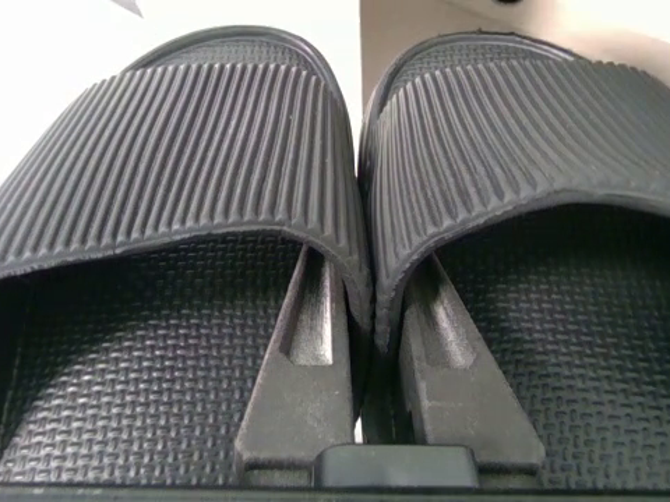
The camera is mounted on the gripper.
Q1. How far into the scene is the spot at (x=165, y=304), counting from the camera?
A) 0.17 m
B) 0.10 m
A1. B

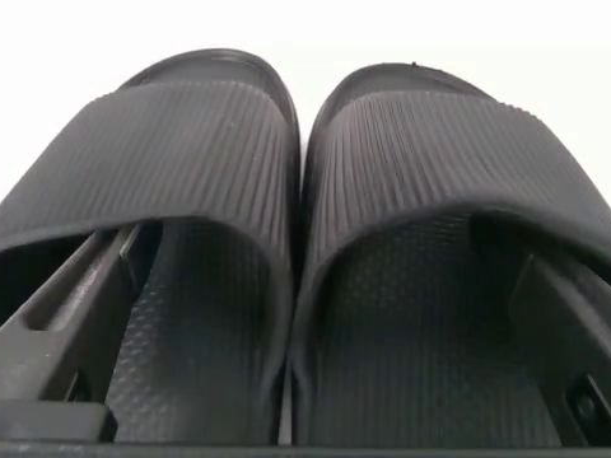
Q2. How far into the scene is the spot at (x=329, y=31), counting from the camera?
A) 0.23 m
B) 0.15 m
A2. A

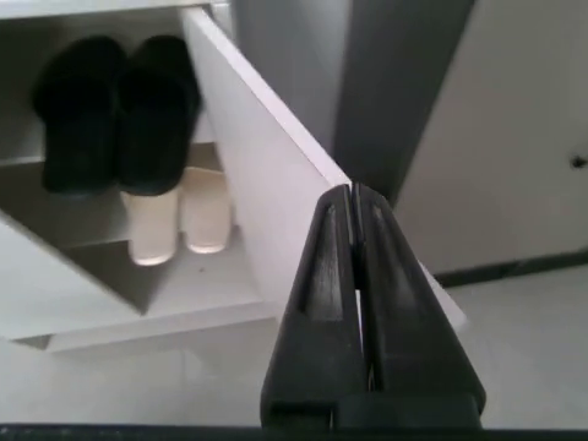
Q3. How far into the scene is the spot at (x=151, y=105), counting from the camera?
A) 0.12 m
B) 0.52 m
C) 0.32 m
D) 0.20 m
A3. B

